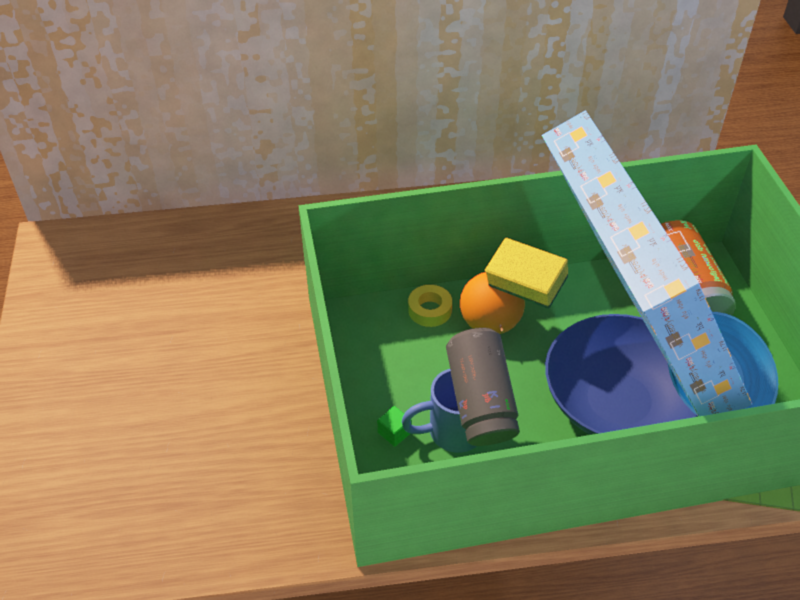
- how far away is the cube at (392, 426) from the camera in this shot
- about 112.8 cm
- So how far away from us is the spot at pixel (687, 575) in this picture?
- about 195.0 cm
- ok so the spot at pixel (792, 168) and the sponge at (527, 273), which one is further away from the camera in this shot
- the spot at pixel (792, 168)
- how about the box at (649, 268), is it farther than 120 cm from the camera
- no
- Report the depth value at the spot at pixel (650, 493).
- about 105.1 cm
- Which of the spot at pixel (470, 401) and the spot at pixel (724, 191) is at the greater distance from the camera?
- the spot at pixel (724, 191)
- 60 cm: is the spot at pixel (735, 535) farther than that from the camera?
- yes
